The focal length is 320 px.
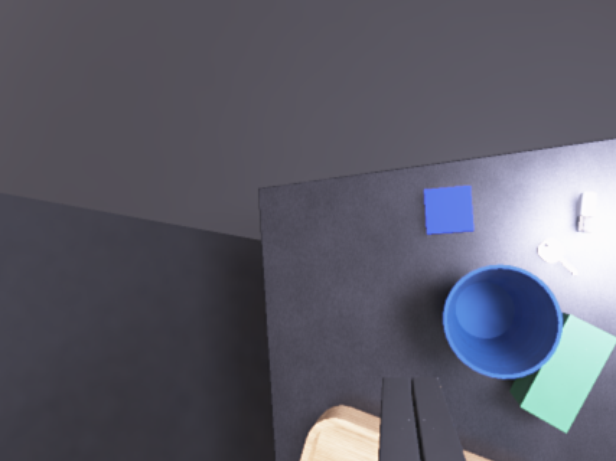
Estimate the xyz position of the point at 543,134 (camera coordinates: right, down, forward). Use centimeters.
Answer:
(87.6, -35.5, 107.3)

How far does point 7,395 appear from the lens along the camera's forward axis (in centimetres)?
40.5

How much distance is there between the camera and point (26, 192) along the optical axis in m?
1.906

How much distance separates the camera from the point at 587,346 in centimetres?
23.6

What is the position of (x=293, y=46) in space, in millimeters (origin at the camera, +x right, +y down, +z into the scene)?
(-36, -788, 1482)

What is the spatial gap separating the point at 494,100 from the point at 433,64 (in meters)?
0.282

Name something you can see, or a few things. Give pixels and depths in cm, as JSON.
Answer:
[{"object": "plug", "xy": [586, 212], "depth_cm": 26.9}, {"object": "block", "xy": [566, 373], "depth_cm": 23.9}, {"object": "tile", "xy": [449, 211], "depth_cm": 32.1}, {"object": "cup", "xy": [502, 321], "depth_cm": 29.1}]

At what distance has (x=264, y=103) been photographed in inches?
59.00

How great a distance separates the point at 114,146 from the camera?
5.748 feet

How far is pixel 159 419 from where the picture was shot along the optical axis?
0.571m

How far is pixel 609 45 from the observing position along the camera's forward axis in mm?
1029

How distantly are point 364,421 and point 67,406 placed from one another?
0.377 meters

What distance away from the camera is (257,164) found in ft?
4.839
